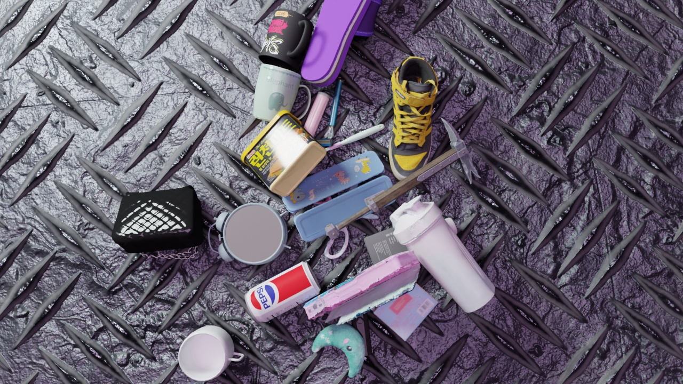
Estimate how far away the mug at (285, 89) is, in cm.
96.6
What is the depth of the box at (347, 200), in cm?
95.3
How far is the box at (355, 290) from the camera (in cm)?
87.3
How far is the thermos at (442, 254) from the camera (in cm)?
88.2
